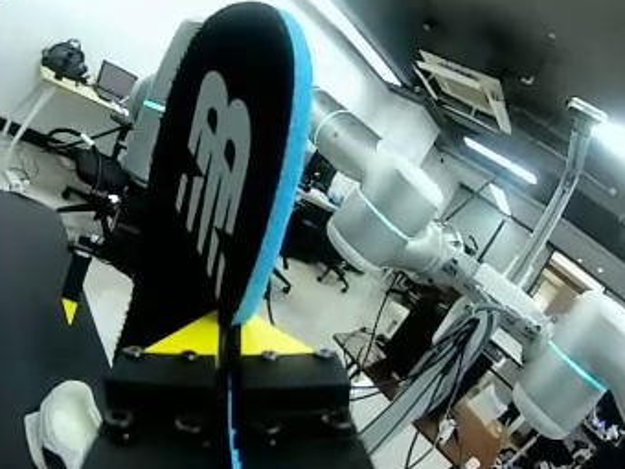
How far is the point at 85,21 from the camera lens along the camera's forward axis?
7.996 ft

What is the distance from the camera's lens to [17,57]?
221.0 cm

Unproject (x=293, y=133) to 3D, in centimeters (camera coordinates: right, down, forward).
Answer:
(-0.5, -2.6, 9.9)

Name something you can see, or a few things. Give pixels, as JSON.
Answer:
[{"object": "extracted blue insole", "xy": [227, 166]}]

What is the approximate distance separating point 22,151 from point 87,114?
0.716 meters

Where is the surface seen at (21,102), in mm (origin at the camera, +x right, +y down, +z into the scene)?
(-2413, -1065, 2432)

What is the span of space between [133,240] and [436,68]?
4427mm

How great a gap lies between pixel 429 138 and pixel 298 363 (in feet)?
22.715

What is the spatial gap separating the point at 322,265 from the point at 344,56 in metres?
2.682

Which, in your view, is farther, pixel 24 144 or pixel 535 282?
pixel 535 282

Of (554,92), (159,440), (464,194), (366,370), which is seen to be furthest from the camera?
(464,194)

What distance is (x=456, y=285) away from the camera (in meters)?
0.893

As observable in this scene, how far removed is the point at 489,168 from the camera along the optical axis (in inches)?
255.22

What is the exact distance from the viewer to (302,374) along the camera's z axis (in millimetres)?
87

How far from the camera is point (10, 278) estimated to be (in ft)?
1.844

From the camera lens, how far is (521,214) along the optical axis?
6223mm

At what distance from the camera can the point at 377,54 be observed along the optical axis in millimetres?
4356

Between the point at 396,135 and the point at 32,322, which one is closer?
the point at 32,322
